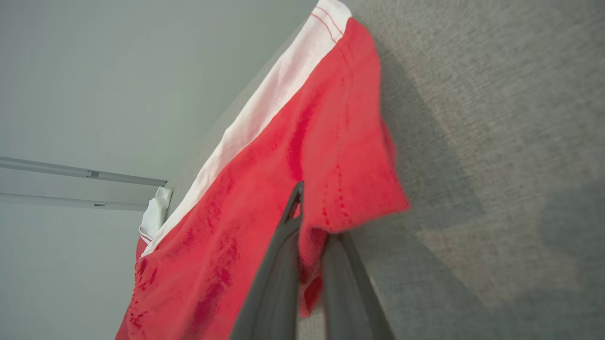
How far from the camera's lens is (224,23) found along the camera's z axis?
44.7 centimetres

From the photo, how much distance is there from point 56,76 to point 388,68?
2.276 ft

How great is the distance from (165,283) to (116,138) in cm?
65.9

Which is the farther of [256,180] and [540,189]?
[256,180]

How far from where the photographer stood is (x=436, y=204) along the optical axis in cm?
9.3

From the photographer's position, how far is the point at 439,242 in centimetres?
8.9

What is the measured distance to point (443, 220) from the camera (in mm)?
90

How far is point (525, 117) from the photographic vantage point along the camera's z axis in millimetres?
79

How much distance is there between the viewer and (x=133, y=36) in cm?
43.7

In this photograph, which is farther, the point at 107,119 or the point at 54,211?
the point at 54,211

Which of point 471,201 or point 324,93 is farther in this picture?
point 324,93

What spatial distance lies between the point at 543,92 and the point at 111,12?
0.583 m

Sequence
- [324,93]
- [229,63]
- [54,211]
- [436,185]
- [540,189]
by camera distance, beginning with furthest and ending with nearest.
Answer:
1. [54,211]
2. [229,63]
3. [324,93]
4. [436,185]
5. [540,189]

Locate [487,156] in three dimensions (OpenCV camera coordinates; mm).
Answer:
(68, -5, 85)

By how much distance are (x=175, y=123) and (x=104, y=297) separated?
24.55 inches

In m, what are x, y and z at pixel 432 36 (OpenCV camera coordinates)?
(0.062, -0.064, 0.110)

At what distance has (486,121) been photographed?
0.286 feet

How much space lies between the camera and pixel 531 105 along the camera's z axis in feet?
0.257

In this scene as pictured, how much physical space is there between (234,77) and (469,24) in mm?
550

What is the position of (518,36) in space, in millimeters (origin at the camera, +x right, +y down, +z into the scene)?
(83, -51, 85)

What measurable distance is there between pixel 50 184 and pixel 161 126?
45.9cm

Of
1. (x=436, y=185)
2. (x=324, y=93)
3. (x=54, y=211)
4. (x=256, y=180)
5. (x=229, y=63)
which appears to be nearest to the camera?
(x=436, y=185)

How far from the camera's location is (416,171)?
0.332 ft
